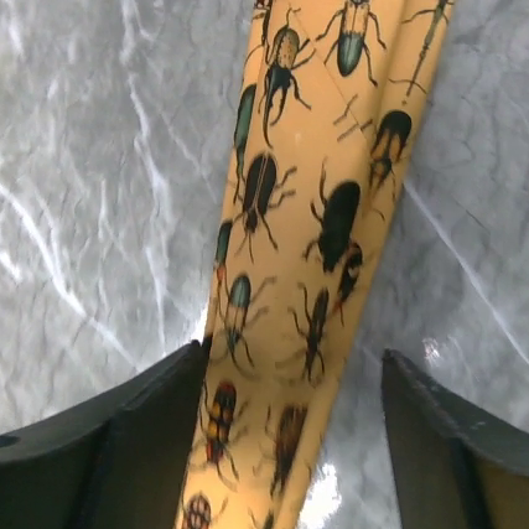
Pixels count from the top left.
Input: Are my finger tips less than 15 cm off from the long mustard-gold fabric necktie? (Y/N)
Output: Y
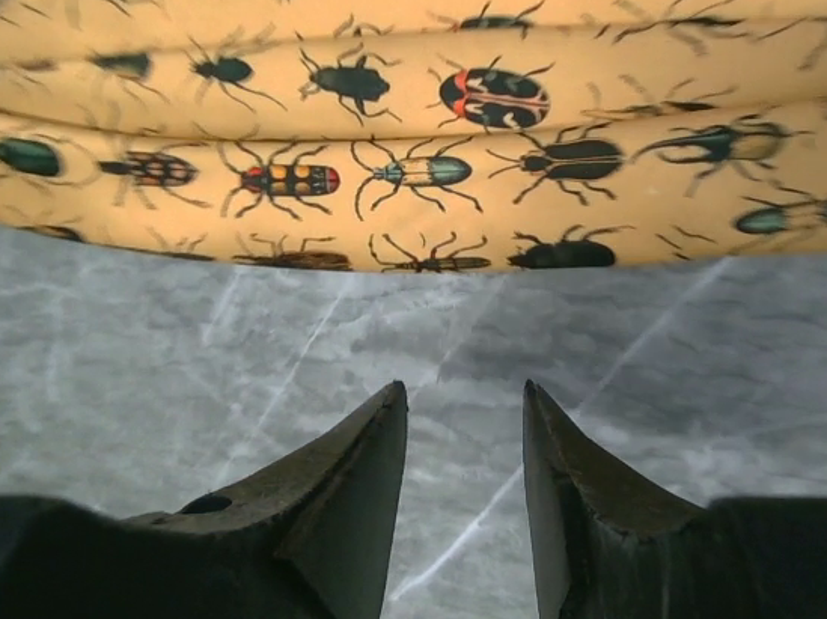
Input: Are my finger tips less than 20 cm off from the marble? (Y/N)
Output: Y
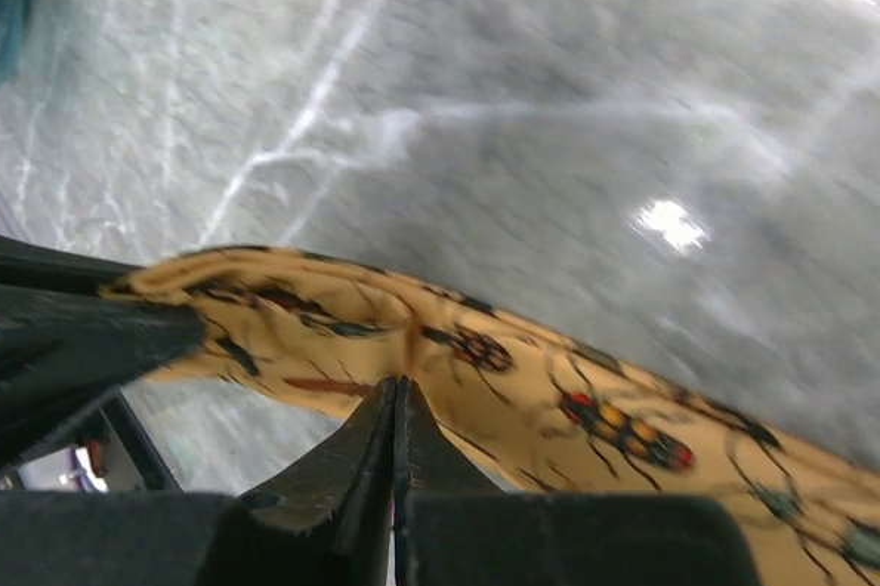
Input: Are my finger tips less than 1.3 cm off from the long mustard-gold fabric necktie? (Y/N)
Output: N
